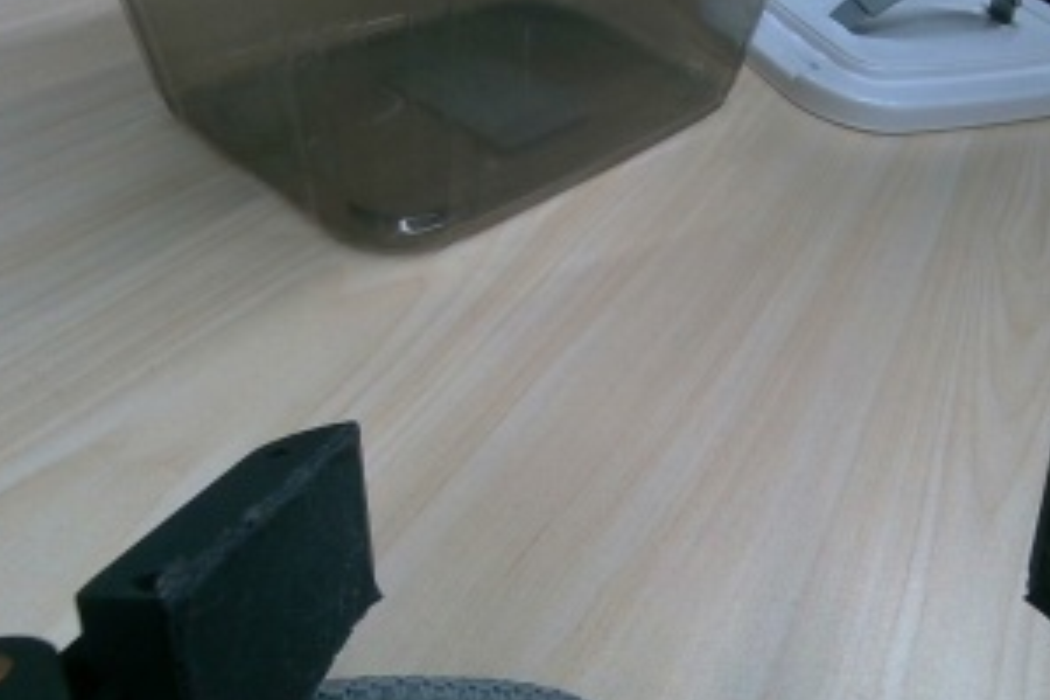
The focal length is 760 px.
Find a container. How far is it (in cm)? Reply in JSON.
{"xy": [418, 103], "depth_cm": 18.9}
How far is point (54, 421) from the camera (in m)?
0.169
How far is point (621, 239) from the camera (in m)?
0.249
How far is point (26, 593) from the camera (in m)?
0.143
